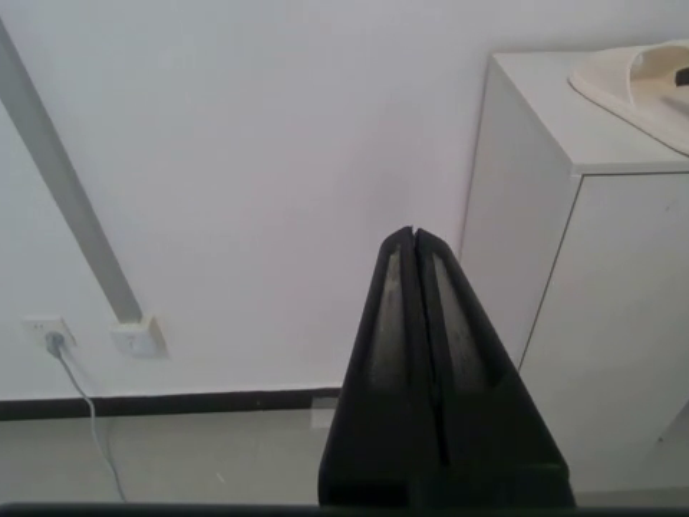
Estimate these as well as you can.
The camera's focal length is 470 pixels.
- Tell me the distance from the camera to point column 46, row 308. Measure in meters. Format: JSON
- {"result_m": 0.746}
- point column 580, row 329 or point column 414, row 62 nearer to camera
Format: JSON
- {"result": "point column 580, row 329"}
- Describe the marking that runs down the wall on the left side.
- A straight grey strip runs diagonally down the white wall in the picture.
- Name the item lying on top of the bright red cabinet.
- The cabinet is white, not red; a pale slipper-like item is on it.
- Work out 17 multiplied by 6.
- It's 102.
- Depth reading at the cabinet at column 665, row 287? Measure in meters. Format: JSON
- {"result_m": 0.395}
- How far from the camera would you say point column 661, row 39 is? Measure in meters. Format: JSON
- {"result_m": 0.514}
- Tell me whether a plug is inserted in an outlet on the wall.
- Yes, one is plugged in.
